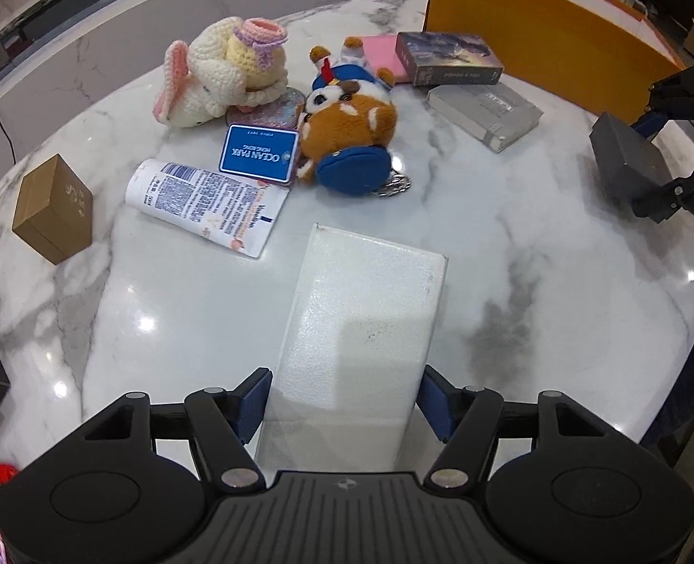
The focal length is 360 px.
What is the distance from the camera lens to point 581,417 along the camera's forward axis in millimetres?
74

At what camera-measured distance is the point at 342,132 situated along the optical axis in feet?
0.637

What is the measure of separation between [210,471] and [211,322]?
14.7 cm

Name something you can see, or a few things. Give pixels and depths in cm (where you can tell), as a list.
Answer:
- blue OCEAN PARK card (259, 153): 22.6 cm
- brown box (52, 208): 17.2 cm
- lotion tube (208, 204): 21.6 cm
- marble worktop (559, 255): 21.5 cm
- crocheted rabbit (221, 82): 19.2 cm
- white box (364, 314)

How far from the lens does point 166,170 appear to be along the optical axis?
21.5 cm

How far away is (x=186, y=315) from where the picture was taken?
19.8 cm

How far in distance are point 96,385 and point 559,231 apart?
0.332 meters

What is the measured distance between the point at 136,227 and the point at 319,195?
5.28 inches

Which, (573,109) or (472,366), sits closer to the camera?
(472,366)

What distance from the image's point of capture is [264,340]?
193 mm

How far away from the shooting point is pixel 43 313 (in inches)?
7.69

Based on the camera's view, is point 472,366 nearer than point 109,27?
Yes

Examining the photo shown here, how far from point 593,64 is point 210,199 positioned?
0.368 meters

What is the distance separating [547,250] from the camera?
216mm

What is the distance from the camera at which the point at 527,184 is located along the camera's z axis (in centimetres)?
23.9

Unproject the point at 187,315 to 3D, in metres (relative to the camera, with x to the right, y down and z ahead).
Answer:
(-0.096, 0.020, 0.198)

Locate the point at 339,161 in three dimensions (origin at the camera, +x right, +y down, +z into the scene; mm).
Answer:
(-4, -69, 197)

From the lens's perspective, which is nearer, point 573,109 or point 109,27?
point 573,109
